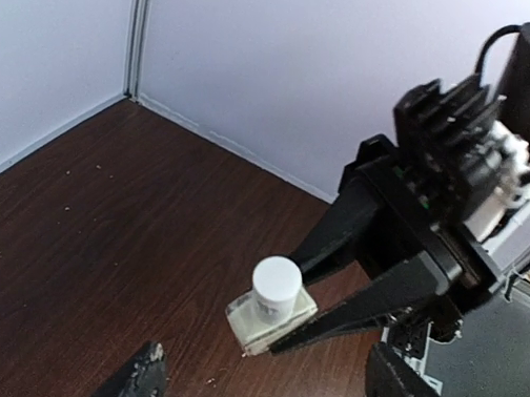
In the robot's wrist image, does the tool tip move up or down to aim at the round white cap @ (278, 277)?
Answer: Up.
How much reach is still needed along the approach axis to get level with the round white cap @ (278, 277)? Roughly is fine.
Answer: 25 mm.
